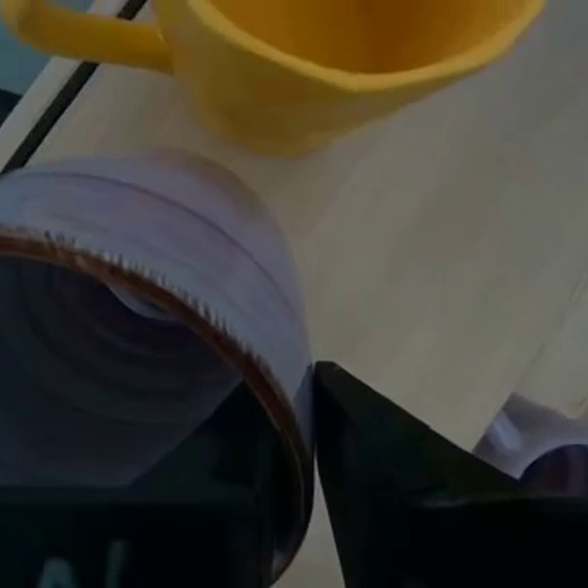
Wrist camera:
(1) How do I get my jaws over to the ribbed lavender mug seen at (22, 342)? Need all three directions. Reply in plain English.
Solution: 6.7 cm left, 0.2 cm up and 2.1 cm forward to get there.
